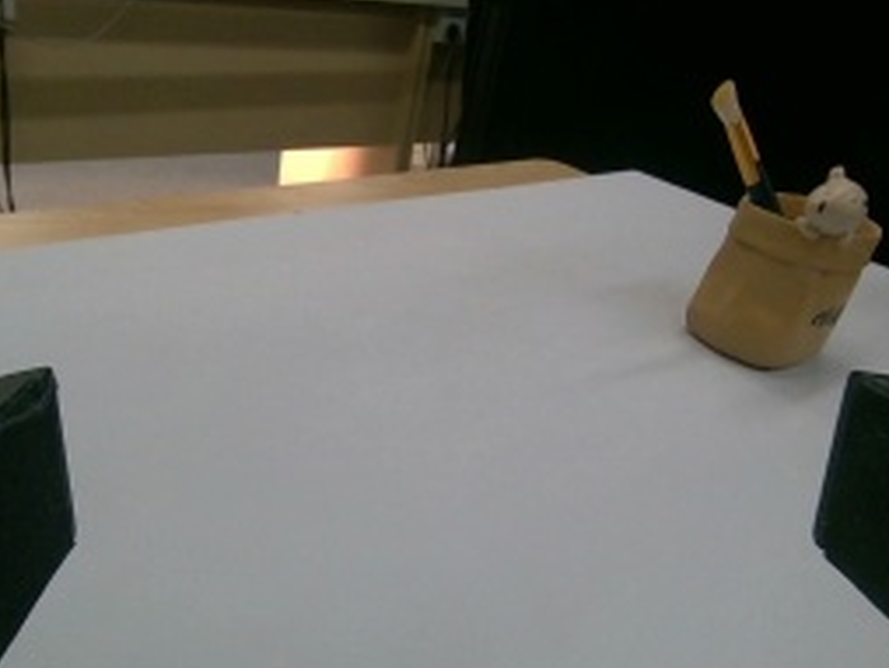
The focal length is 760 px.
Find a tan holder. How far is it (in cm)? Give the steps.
Position in the image: (778, 281)
Edge pixels: (720, 248), (842, 309)
Apparent size = sqrt((842 - 720)**2 + (309 - 248)**2) = 136 px
Physical size ~ 6.9 cm
Distance from the camera = focal length * physical size / apparent size = 760 * 6.9 / 136 = 38.6 cm
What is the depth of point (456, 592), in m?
0.240
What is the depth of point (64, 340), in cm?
32.9
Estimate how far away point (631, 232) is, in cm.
57.0
